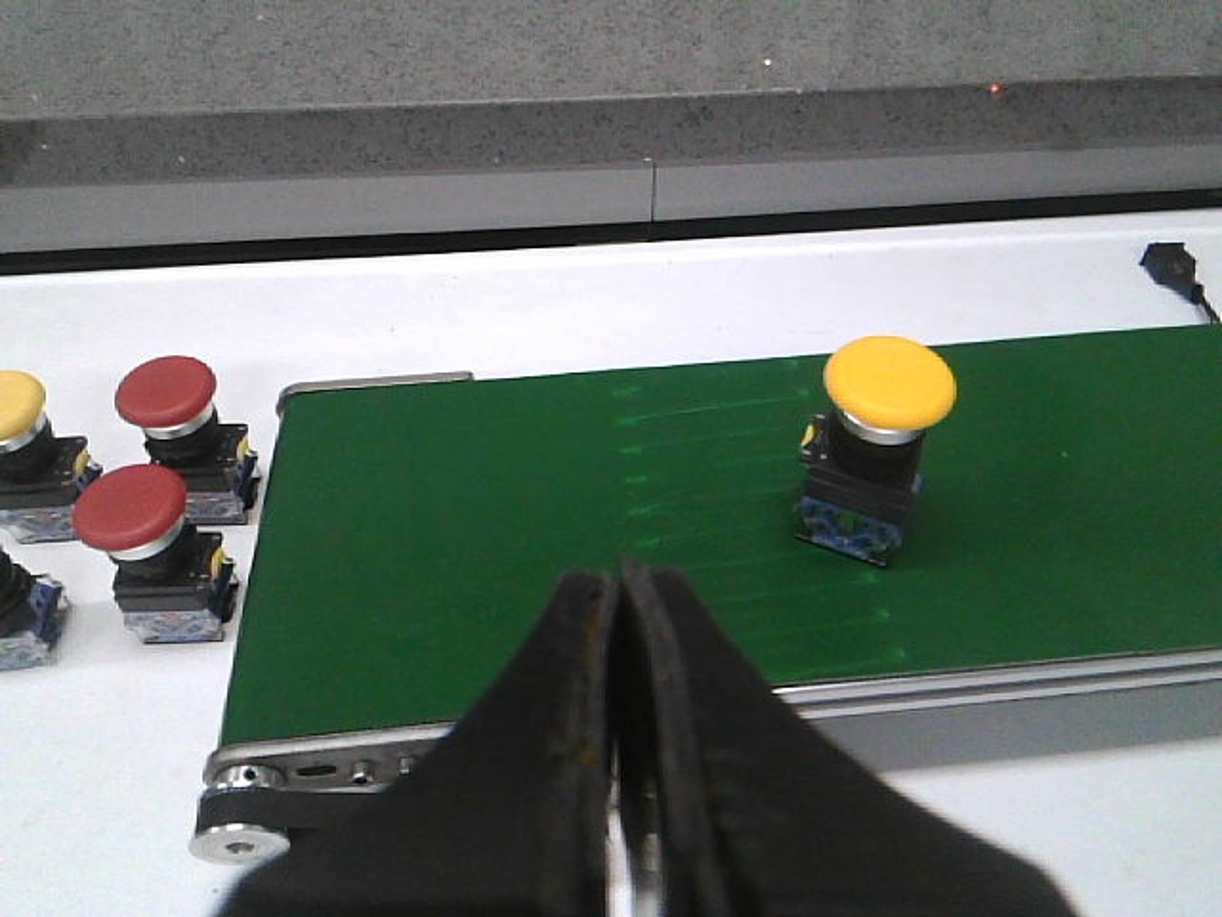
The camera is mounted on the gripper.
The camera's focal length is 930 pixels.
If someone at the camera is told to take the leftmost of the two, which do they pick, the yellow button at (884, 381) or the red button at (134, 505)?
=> the red button
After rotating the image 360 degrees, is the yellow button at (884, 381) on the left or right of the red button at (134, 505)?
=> right
